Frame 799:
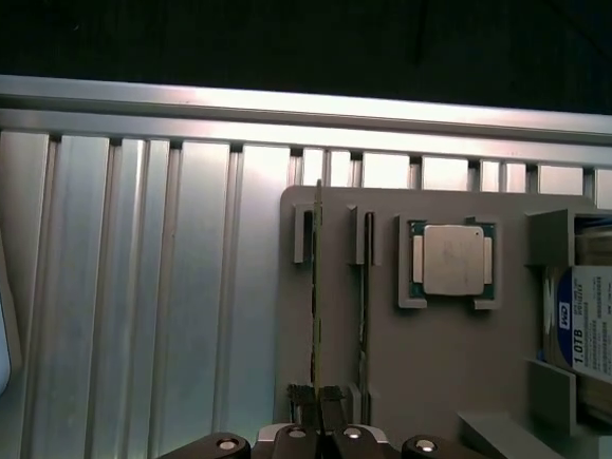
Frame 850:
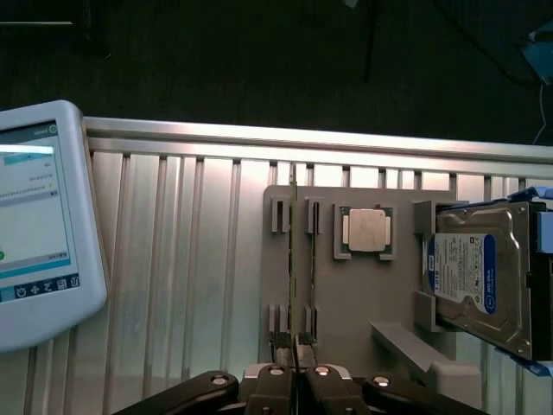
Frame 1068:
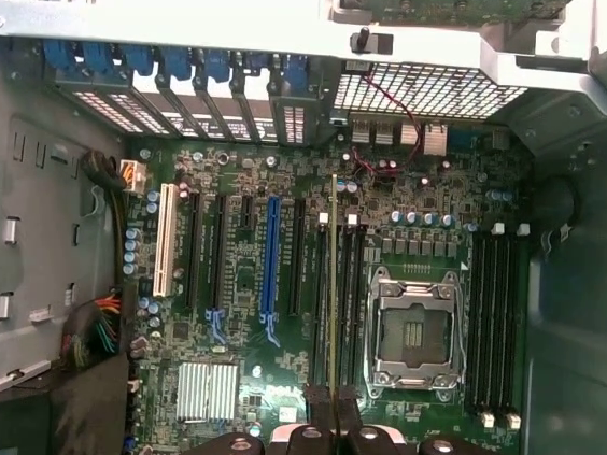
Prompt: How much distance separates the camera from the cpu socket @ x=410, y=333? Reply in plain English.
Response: The camera is 0.331 meters from the cpu socket @ x=410, y=333.

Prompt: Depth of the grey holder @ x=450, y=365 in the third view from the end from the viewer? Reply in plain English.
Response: Approximately 0.260 meters.

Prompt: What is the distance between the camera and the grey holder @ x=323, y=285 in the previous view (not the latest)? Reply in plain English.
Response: Depth: 0.352 meters.

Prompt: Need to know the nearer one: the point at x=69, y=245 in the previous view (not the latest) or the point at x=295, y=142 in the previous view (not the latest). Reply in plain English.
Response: The point at x=69, y=245 in the previous view (not the latest) is nearer the lens.

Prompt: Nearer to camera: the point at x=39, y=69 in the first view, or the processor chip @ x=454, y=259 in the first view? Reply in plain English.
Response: I'd say the processor chip @ x=454, y=259 in the first view.

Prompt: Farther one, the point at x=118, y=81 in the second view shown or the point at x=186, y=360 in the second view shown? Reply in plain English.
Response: The point at x=118, y=81 in the second view shown, by depth.

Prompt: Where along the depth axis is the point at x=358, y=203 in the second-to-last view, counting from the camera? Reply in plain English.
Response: About 0.361 meters.

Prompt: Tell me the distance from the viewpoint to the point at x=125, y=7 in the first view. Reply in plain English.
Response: Somewhere near 1.147 meters.

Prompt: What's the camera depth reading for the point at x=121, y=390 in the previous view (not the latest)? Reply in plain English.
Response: 0.349 meters.

